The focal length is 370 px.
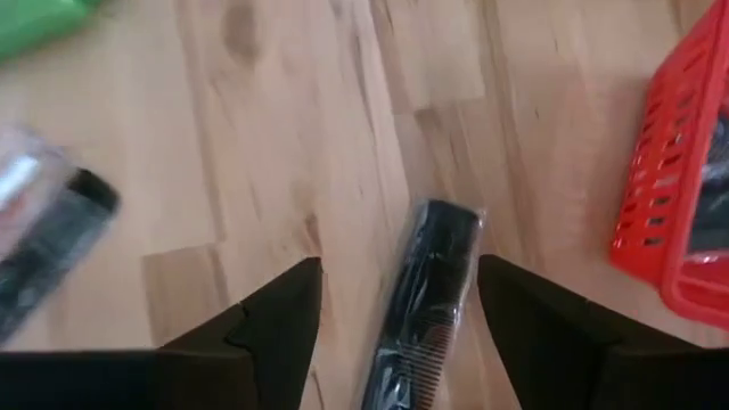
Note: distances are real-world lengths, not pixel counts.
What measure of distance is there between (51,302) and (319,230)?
140 mm

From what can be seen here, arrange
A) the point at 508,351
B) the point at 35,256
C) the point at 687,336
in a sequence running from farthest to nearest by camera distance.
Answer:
the point at 35,256
the point at 687,336
the point at 508,351

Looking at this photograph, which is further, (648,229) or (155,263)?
(155,263)

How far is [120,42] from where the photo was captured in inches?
7.49

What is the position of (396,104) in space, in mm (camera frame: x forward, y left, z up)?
(175, -12, 48)

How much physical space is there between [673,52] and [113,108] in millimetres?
257

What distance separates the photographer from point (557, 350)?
0.227ft

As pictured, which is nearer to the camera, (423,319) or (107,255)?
(423,319)

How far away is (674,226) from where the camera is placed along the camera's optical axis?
111mm

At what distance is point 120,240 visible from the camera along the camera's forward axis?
183 mm

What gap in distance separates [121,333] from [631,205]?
0.242 meters

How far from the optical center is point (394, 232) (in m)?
0.171

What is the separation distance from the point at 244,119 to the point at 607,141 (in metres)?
0.171

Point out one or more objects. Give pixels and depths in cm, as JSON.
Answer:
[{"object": "red basket", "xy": [684, 216], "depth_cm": 11.0}, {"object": "black comb", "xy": [416, 298], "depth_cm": 16.3}]

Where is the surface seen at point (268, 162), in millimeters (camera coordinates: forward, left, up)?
(179, 50, 21)

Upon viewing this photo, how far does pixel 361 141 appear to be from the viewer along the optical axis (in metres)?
0.176

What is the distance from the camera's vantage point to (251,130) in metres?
0.181

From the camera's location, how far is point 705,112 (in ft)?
0.366
